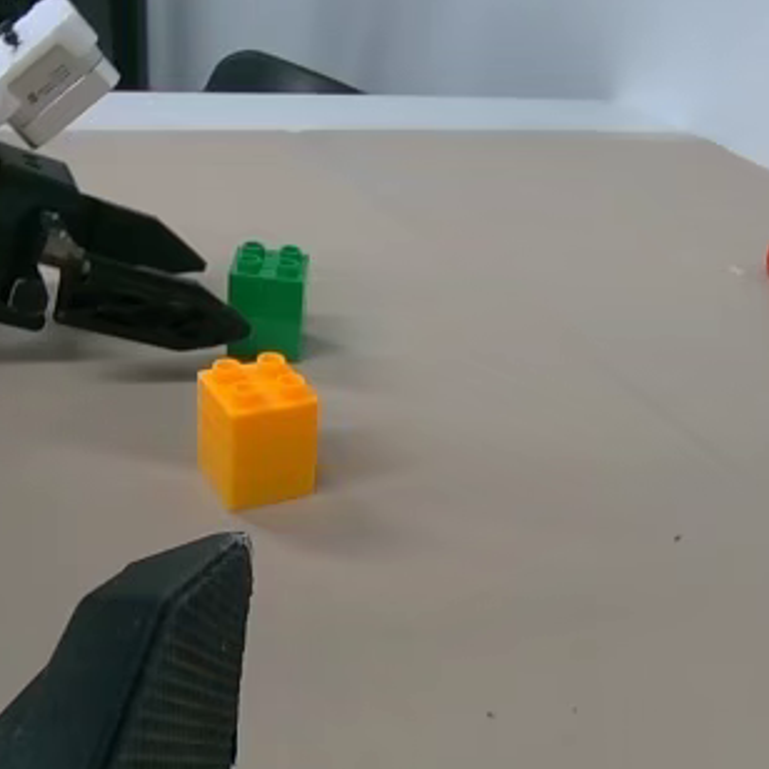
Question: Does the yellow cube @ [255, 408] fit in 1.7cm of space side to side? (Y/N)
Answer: N

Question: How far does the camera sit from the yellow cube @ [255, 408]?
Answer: Approximately 31.0cm.

